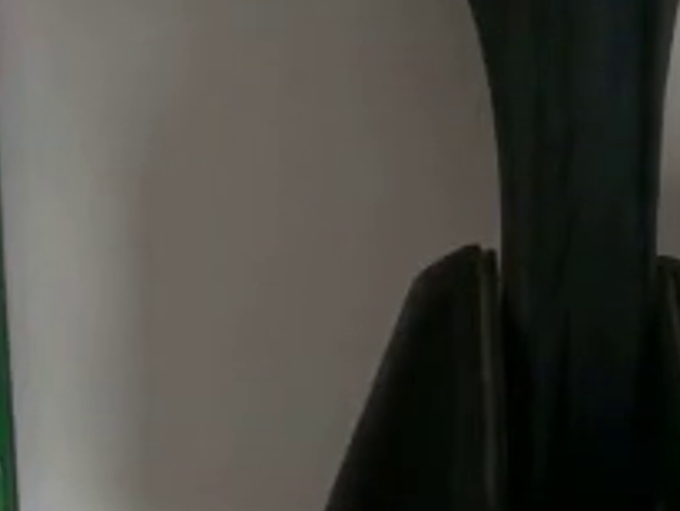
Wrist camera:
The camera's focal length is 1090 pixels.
How far off is the spot at (38, 459) from whoever took this picture in centimetres?
16.0

Tell me how far into the scene the spot at (124, 144) sits, measured from the camera. Give it in centimetres.
15.8

Let me check the distance from the spot at (260, 34) to the spot at (273, 333). Give it in centimetres.
4.2

How far is the spot at (273, 333) from where the picture was taken in centimetres?
15.6

How far is it from the spot at (280, 51) over to the spot at (64, 233) in centimetres?
4.0

the camera and the spot at (449, 44) less than 7.3 cm apart? Return a boolean.
false

Need depth of the spot at (280, 51) from the camera. Give it in centimetres.
15.4

